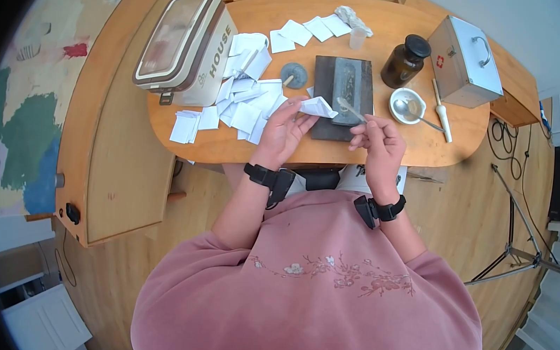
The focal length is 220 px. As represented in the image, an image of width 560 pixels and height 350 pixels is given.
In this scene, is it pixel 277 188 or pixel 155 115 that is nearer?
pixel 277 188

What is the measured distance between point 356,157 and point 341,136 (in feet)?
0.28

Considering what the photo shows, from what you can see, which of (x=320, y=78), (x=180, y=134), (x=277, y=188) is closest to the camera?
(x=277, y=188)

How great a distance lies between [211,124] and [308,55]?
0.32 meters

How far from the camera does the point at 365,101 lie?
0.47m

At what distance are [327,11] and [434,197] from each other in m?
1.13

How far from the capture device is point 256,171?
0.43m

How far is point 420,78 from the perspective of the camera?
0.48 meters

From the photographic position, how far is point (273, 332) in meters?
0.18

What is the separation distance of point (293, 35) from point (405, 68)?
0.32m

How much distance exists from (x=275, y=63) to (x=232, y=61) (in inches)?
4.67

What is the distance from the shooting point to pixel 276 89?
527 millimetres

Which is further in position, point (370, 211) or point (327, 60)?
point (327, 60)

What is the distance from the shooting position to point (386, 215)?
14.48 inches

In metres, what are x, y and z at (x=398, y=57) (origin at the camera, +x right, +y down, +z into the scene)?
(0.259, -0.277, 0.382)

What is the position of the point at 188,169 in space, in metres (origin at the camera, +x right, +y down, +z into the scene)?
(-0.580, -0.041, 1.272)

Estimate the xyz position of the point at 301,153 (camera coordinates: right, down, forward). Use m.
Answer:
(0.053, -0.052, 0.519)

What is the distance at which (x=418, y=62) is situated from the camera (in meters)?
0.37

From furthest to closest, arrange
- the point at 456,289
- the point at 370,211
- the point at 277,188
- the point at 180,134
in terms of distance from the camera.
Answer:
the point at 180,134 → the point at 277,188 → the point at 370,211 → the point at 456,289

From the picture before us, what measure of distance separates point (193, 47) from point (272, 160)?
30.6 centimetres

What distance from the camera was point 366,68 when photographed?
466mm

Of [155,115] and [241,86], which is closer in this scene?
[241,86]

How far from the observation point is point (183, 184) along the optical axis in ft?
4.22
